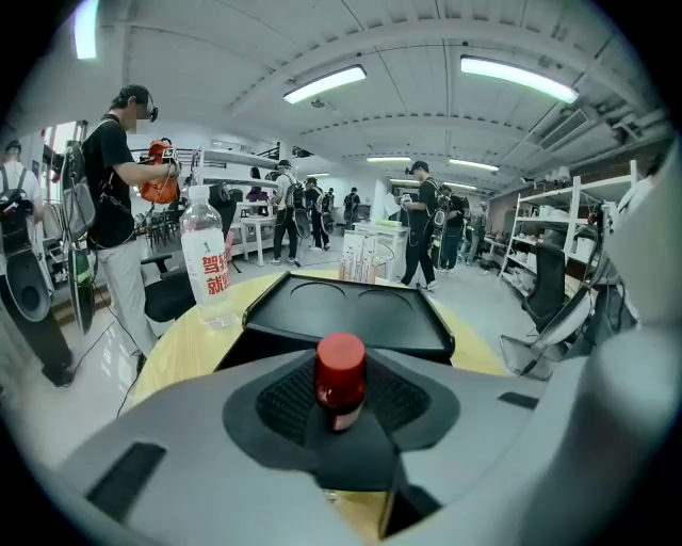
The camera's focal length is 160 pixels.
please estimate depth for the point at 353,319
[metres] Just the number. 0.20
The small bottle located at 341,375 nearer to the lens than the point at 252,219? (yes/no) yes
Estimate the camera's range to the point at 343,171. [metres] Just the number. 4.61
I'd like the distance from the camera to the point at 258,182. [metres] Just the number. 2.61
From where the camera is, is the point at 421,194 the more distant one compared to the point at 451,288? (yes/no) no
How much is the distance from the small bottle located at 341,375 to the point at 421,194 in metres? Just the number. 2.00
